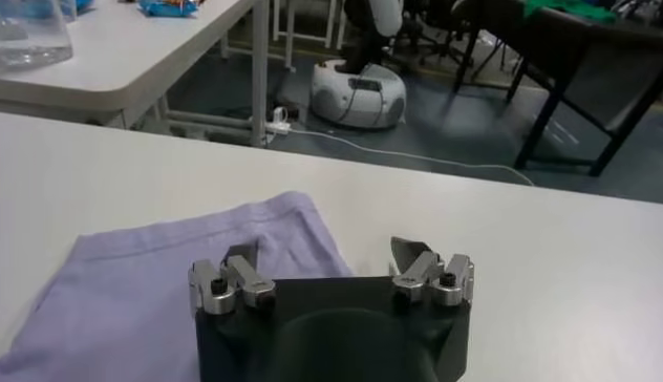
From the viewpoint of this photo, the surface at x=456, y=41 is 3.6m away.
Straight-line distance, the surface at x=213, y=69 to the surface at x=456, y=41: 2.5m.
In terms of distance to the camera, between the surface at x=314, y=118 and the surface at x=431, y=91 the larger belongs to the surface at x=431, y=91.
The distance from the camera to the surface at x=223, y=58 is 2.7m.
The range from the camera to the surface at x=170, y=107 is 2.0m.
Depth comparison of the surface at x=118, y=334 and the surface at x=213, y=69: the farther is the surface at x=213, y=69.
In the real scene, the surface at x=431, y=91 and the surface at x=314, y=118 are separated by 1.2m, point to point.
